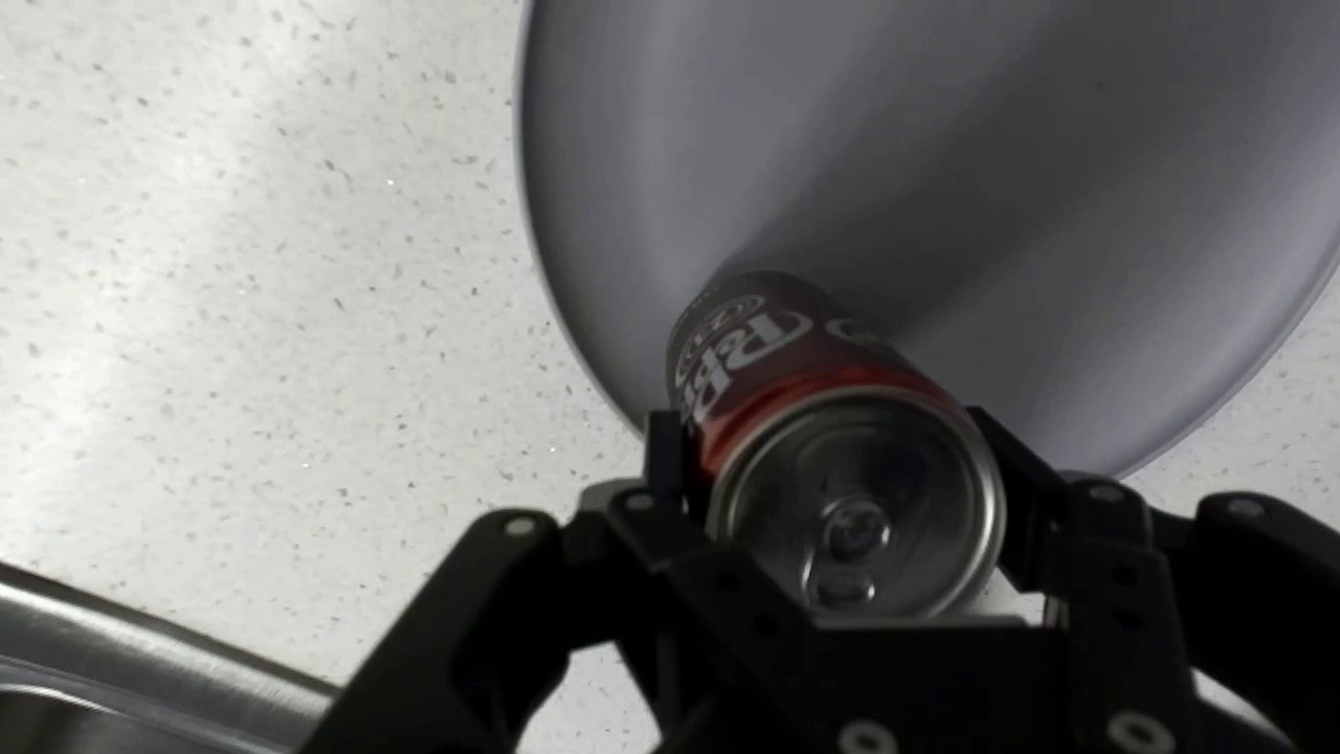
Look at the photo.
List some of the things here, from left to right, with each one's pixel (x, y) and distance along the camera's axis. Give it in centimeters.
1. stainless steel sink: [81, 672], 26.4 cm
2. gray plate: [1091, 224], 24.6 cm

